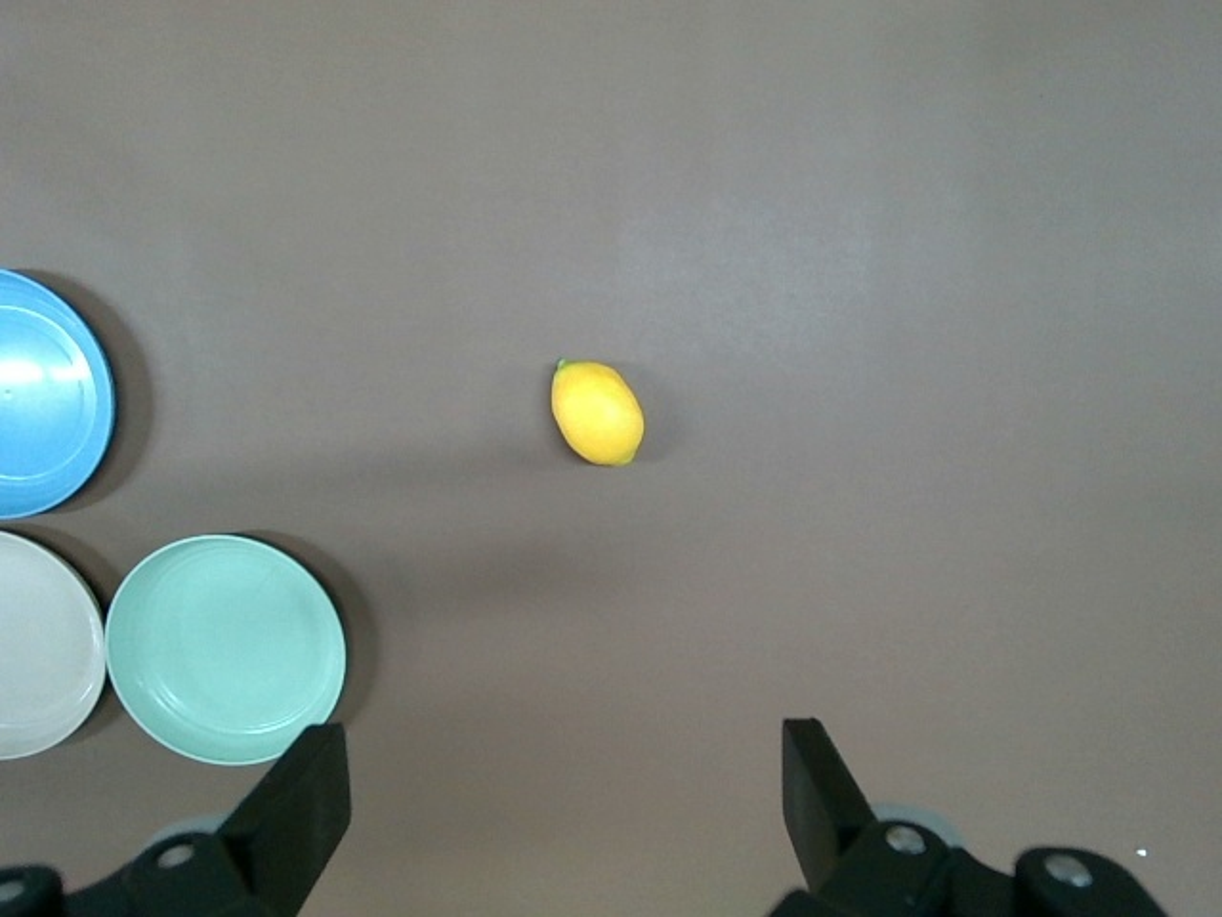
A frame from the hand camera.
> Is the lemon narrow enough to be grasped by fingers that can open only to 13 cm?
Yes.
> Seen from the wrist camera, is moving the blue plate @ (58, 390) toward the lemon a move to the right or to the left?
right
